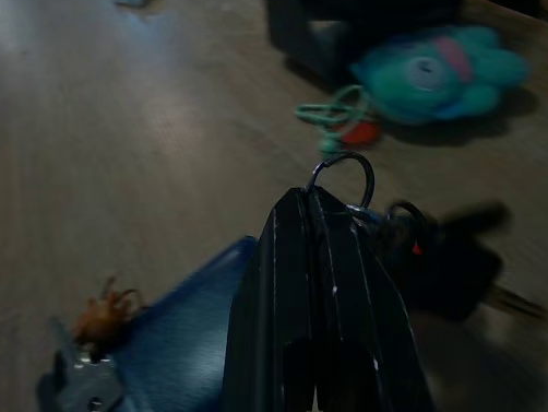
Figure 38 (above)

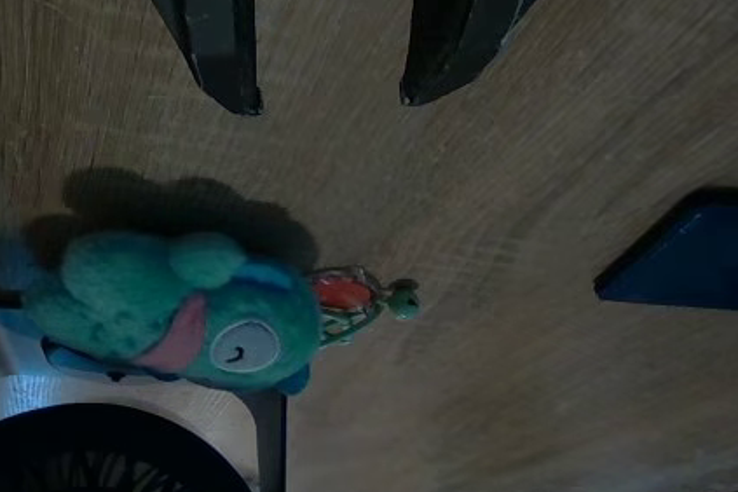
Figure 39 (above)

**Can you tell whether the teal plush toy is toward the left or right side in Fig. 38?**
right

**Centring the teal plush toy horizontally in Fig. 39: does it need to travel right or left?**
right

